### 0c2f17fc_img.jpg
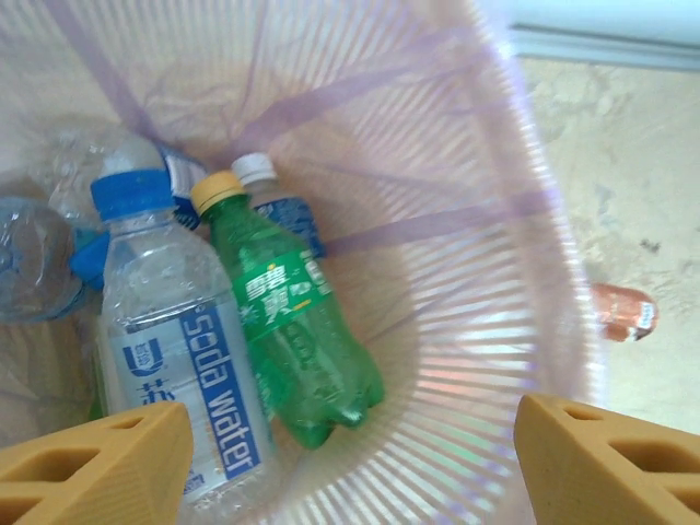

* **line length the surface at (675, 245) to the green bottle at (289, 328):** 59 cm
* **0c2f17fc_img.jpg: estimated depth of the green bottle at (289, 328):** 22 cm
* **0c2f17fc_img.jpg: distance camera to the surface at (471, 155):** 16 cm
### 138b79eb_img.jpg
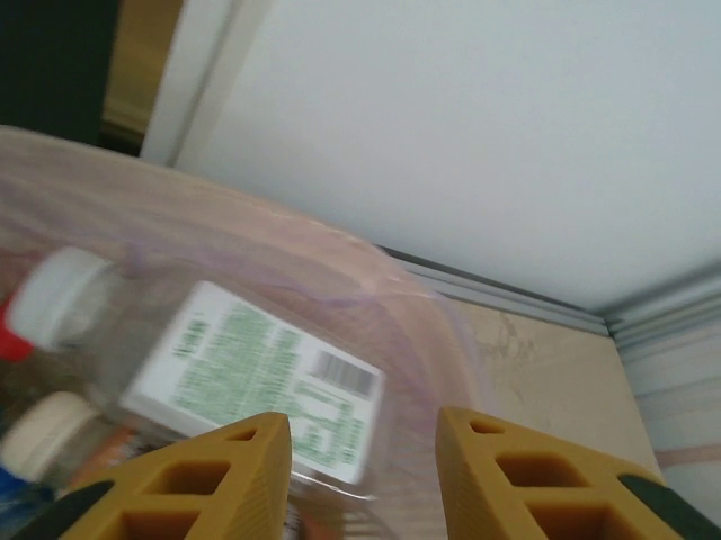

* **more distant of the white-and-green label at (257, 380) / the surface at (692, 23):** the surface at (692, 23)
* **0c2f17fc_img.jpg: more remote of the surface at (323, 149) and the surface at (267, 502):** the surface at (323, 149)
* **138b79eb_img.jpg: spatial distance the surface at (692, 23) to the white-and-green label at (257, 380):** 51 cm
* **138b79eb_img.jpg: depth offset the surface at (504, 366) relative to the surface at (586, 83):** 21 cm
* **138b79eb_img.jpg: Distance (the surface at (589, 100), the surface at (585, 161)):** 11 cm
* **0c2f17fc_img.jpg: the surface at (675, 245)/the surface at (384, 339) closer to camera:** the surface at (384, 339)
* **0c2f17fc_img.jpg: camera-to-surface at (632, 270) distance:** 54 cm
